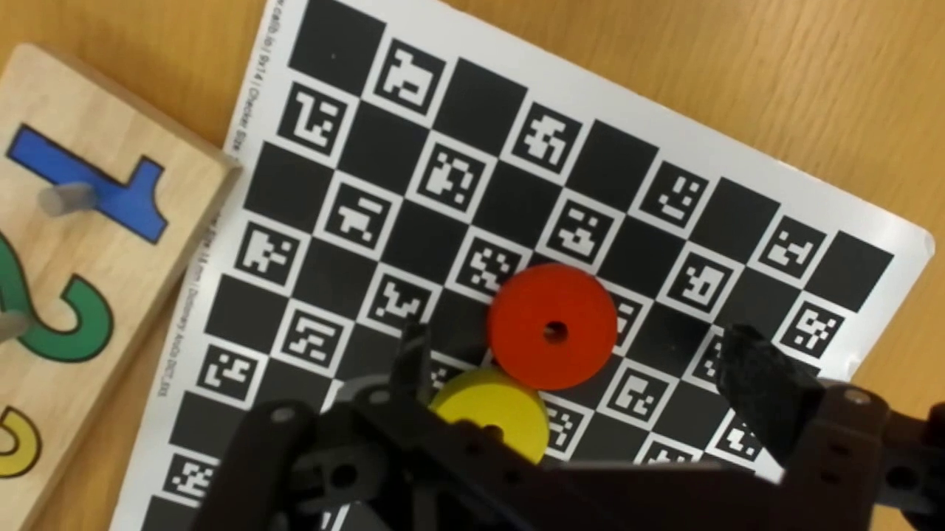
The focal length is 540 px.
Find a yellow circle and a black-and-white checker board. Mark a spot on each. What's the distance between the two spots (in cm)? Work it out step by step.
Yellow circle: at (517, 413), depth: about 15.9 cm
Black-and-white checker board: at (849, 206), depth: about 15.5 cm
Offset across the image: about 11.2 cm
Depth offset = 15.9 - 15.5 = 0.4 cm
Straight-line distance = sqrt(offset across the image^2 + depth offset^2) = sqrt(11.2^2 + 0.4^2) = 11.2 cm
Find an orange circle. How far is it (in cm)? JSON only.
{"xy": [554, 326], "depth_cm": 15.7}
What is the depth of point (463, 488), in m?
0.08
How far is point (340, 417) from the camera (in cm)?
11.5
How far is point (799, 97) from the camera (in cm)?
16.3
